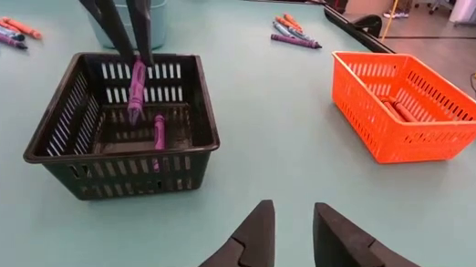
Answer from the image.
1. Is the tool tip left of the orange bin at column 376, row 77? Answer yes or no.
Yes
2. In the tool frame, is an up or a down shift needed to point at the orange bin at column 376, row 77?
In gripper coordinates, pointing straight at the orange bin at column 376, row 77 requires the gripper to move up.
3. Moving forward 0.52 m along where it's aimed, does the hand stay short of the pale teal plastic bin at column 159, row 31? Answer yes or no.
No
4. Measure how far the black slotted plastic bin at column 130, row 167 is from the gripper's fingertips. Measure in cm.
Estimated at 13.1 cm.
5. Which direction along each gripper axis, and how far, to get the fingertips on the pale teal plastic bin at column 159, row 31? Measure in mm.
It's 162 mm left, 87 mm up and 354 mm forward in the gripper's frame.
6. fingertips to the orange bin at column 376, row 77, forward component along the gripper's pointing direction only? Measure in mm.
Something like 293 mm.
